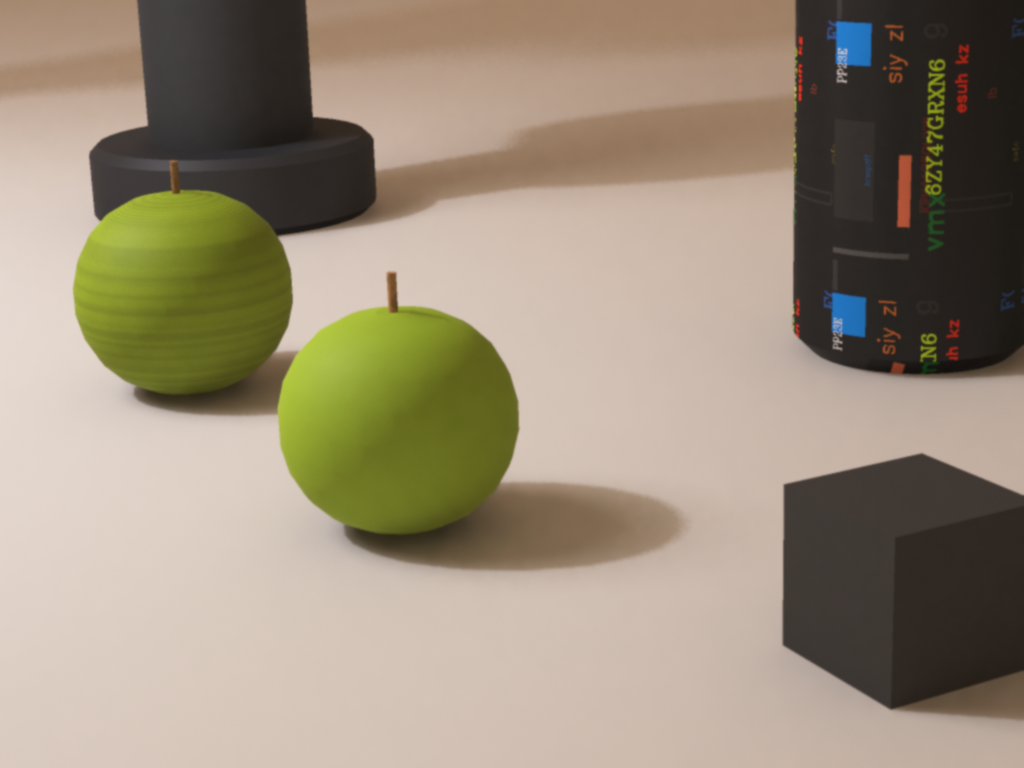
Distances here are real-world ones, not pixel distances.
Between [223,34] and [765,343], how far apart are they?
0.31m

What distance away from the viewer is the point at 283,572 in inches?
18.92

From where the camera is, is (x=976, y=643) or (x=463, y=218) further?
(x=463, y=218)

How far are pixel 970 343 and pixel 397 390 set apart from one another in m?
0.22

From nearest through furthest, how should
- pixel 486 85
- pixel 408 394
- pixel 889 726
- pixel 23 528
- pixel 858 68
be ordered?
1. pixel 889 726
2. pixel 408 394
3. pixel 23 528
4. pixel 858 68
5. pixel 486 85

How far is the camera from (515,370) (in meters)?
0.64

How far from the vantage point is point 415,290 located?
75.2 centimetres

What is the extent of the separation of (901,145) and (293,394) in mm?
220

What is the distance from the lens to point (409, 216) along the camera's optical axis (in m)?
0.89

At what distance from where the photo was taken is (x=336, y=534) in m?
0.50

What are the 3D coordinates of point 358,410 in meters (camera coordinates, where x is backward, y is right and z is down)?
(-0.473, -0.037, 0.006)

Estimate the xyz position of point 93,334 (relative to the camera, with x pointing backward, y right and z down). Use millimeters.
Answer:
(-608, -129, -15)

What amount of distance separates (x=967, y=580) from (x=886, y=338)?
225mm

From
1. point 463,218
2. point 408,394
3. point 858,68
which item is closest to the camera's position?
point 408,394

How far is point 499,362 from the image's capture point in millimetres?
495

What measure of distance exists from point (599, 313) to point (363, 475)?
0.815ft

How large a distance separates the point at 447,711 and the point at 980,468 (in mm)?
199

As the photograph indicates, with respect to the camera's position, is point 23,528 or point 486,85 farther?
point 486,85

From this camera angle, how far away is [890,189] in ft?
1.98

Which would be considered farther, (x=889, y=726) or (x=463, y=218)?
(x=463, y=218)

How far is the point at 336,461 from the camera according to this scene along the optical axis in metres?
0.48

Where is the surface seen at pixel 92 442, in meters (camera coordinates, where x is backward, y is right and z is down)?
(-0.584, -0.125, 0.017)

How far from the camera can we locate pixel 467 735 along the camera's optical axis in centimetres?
39.4
